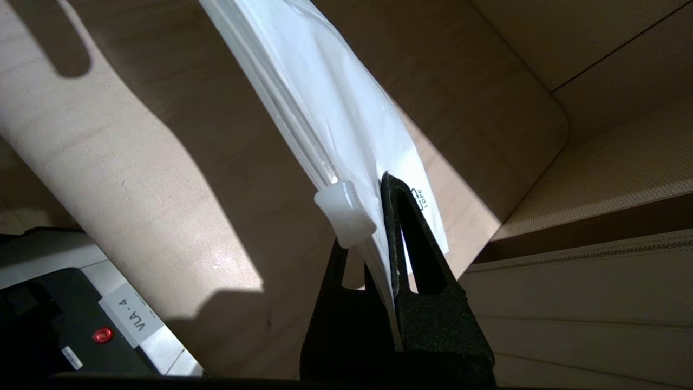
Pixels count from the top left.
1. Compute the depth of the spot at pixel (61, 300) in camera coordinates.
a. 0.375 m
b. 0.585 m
b
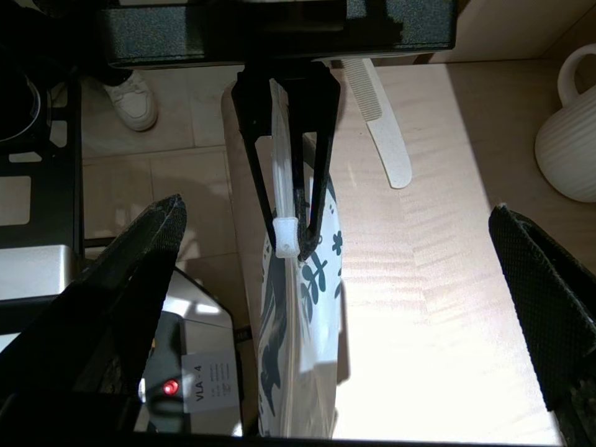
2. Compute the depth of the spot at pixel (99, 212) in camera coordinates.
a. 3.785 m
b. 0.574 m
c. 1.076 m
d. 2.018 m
c
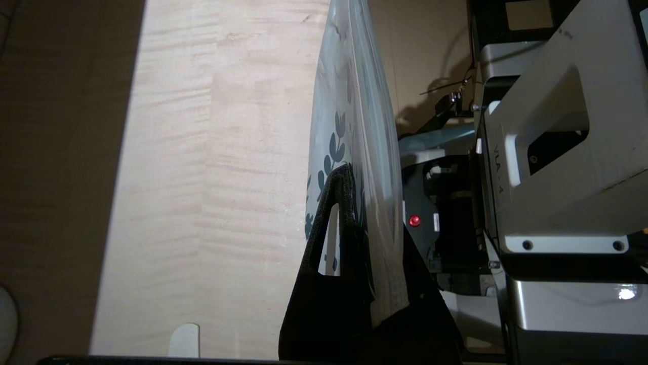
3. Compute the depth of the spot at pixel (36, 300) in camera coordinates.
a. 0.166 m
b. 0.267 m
b
